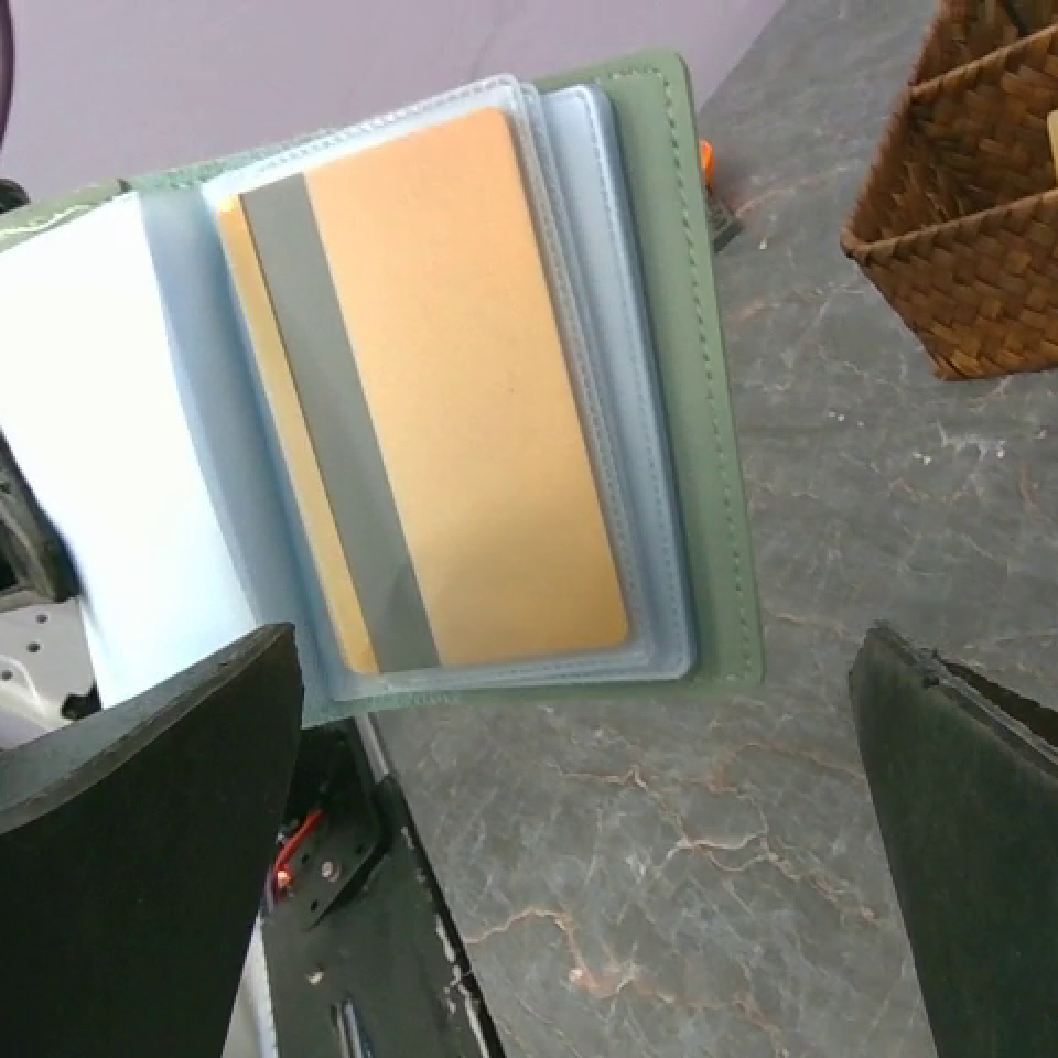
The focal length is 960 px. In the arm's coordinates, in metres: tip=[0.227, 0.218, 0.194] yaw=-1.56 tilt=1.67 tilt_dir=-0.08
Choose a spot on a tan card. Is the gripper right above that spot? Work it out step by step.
Tan card: pixel (393, 287)
Going straight down, the gripper lands at: (575, 639)
Offset right in the picture ≈ 0.008 m (measured in the arm's xy plane; from this camera angle, the point appears left of the landing spot)
Offset up in the picture ≈ 0.032 m
Picture right, in the arm's axes = (cos(yaw), sin(yaw)) = (cos(-1.56), sin(-1.56)) = (0.011, -1.000)
Picture up, in the arm's axes = (-sin(yaw), cos(yaw)) = (1.000, 0.011)
Move = offset right × picture right + offset up × picture up = 0.008 × (0.011, -1.000) + 0.032 × (1.000, 0.011) = (0.032, -0.008) m
Target = tip + move = (0.227, 0.218) + (0.032, -0.008) = (0.259, 0.210) m
Length of the move = √(0.032² + (-0.008)²) = 0.033 m
Lined up (within 0.02 m)? 0.033 ≥ 0.02, so no
